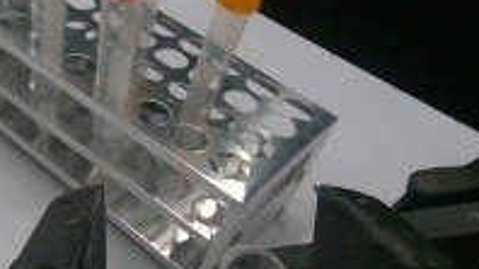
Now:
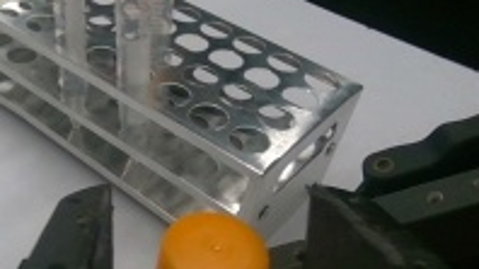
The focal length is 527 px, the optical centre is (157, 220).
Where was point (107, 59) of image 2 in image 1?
[79, 65]
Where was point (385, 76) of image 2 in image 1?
[348, 104]
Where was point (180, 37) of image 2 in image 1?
[159, 51]
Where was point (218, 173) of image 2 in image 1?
[194, 195]
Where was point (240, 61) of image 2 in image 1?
[220, 82]
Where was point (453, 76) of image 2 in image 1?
[410, 109]
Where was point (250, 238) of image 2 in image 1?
moved
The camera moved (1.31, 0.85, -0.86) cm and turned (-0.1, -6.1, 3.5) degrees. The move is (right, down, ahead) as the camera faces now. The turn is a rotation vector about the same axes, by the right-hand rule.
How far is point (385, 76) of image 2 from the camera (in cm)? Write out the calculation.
Match in image 1: (348, 104)
Lens distortion: small
Corrected for the turn = (348, 104) rotated by (0.1, 6.1, -3.5) degrees = (406, 84)
Disparity in x = 406 - 385 = 21 px
Pixels from centre = 406 - 157 = 249 px
Depth = (focal length * move right - pixels from centre * move ahead) / disparity = (527 * 1.31 - 249 * (-0.86)) / 21 = (690.37 - (-214.14)) / 21 = 904.51 / 21 = 43.1 cm
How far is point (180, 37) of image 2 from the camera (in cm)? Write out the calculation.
Match in image 1: (159, 51)
Lens distortion: small
Corrected for the turn = (159, 51) rotated by (0.1, 6.1, -3.5) degrees = (205, 48)
Disparity in x = 205 - 180 = 25 px
Pixels from centre = 205 - 157 = 48 px
Depth = (focal length * move right - pixels from centre * move ahead) / disparity = (527 * 1.31 - 48 * (-0.86)) / 25 = (690.37 - (-41.28)) / 25 = 731.65 / 25 = 29.3 cm
